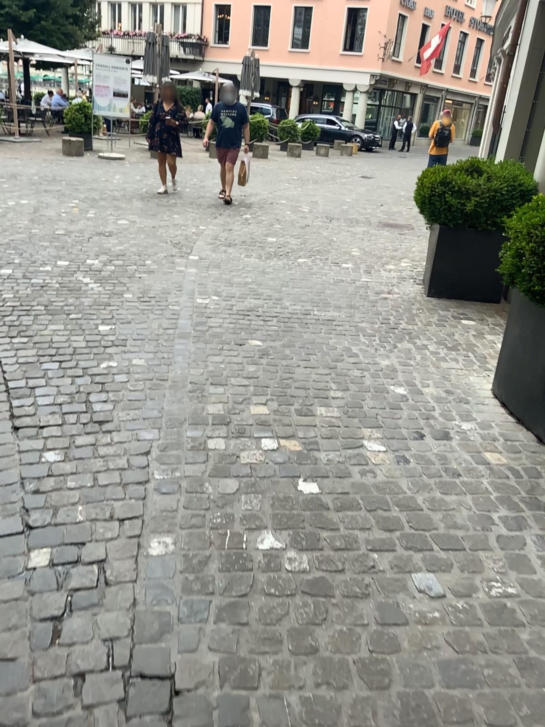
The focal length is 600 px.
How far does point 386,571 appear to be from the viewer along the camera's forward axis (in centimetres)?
188

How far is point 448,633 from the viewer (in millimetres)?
1656

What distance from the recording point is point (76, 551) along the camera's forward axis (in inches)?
73.3

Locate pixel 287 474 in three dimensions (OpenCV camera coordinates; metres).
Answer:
(0.06, 0.47, 2.37)

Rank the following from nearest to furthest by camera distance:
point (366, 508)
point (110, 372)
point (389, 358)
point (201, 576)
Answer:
point (201, 576) → point (366, 508) → point (110, 372) → point (389, 358)

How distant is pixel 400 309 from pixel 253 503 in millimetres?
2837

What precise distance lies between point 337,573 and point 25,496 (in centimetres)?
111

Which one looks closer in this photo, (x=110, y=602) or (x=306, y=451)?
(x=110, y=602)

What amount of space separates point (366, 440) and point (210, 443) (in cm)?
69

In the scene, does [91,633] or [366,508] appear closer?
[91,633]

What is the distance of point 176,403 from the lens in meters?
2.90

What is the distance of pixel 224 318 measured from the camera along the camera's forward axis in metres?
4.14

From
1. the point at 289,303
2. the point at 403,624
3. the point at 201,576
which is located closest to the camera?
the point at 403,624

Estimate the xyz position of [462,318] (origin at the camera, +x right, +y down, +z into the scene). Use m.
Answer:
(1.45, -0.28, 4.58)

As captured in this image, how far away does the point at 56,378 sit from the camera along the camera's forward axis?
10.00 ft

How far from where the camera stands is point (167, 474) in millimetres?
2311

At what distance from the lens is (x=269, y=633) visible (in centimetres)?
161

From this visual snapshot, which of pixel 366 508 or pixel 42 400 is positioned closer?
pixel 366 508

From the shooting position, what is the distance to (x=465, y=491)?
7.70 feet

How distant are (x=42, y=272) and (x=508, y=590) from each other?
13.3 feet

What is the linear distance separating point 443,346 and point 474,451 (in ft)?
4.59

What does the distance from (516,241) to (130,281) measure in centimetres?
295

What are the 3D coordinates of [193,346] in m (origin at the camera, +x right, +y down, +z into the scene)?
(-0.47, -0.05, 3.60)
